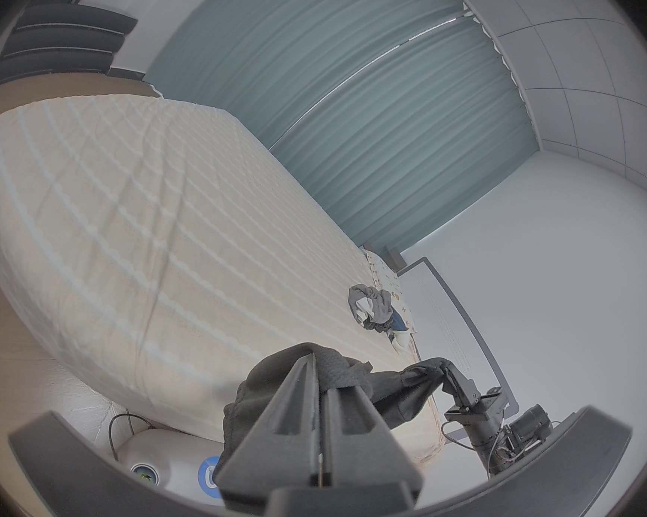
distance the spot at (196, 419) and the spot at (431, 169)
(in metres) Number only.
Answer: 2.173
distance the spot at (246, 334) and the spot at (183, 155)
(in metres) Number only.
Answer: 0.535
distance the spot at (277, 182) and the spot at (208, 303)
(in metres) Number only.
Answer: 0.856
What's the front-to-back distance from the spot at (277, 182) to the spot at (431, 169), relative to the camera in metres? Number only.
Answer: 0.618
